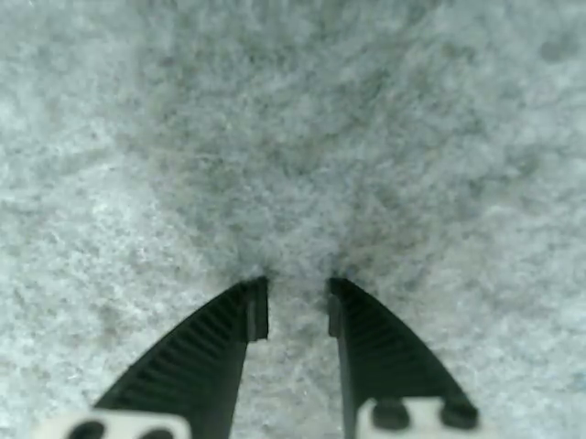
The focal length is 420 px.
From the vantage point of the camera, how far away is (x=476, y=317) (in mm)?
145

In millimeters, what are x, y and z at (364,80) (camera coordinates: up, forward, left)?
(38, 116, -22)

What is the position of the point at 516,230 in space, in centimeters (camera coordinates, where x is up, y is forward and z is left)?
(-0.4, 13.2, -7.3)

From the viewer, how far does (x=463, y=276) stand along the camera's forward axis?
5.47 inches

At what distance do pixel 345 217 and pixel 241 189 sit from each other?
0.112ft

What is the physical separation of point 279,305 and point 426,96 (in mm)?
83

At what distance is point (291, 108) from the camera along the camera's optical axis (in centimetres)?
12.0

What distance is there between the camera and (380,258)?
5.45 inches

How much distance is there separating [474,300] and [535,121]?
0.061 meters

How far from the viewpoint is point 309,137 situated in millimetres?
123

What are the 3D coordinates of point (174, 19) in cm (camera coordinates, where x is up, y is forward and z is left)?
(5.1, 10.9, 2.9)

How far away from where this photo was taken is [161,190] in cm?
13.1

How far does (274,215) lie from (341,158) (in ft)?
0.092

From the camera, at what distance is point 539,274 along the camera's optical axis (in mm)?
137

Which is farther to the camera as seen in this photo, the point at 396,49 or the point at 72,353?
the point at 72,353

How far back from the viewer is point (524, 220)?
130mm

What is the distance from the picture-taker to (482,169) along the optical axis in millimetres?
125

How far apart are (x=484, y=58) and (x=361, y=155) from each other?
41mm

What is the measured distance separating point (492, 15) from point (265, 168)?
7.2 centimetres
